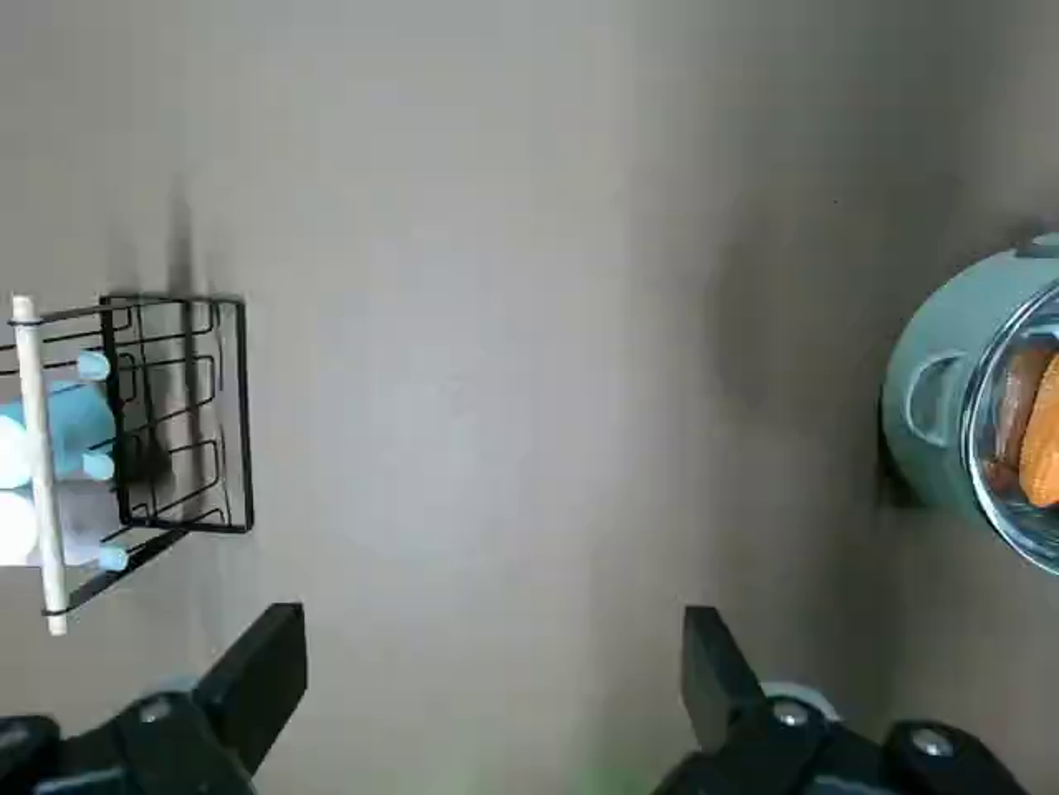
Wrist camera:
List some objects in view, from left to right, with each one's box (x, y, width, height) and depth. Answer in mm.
1. black wire rack: [0, 293, 255, 321]; 615 mm
2. light blue cup: [0, 381, 116, 108]; 508 mm
3. light green pot: [882, 234, 177, 339]; 470 mm

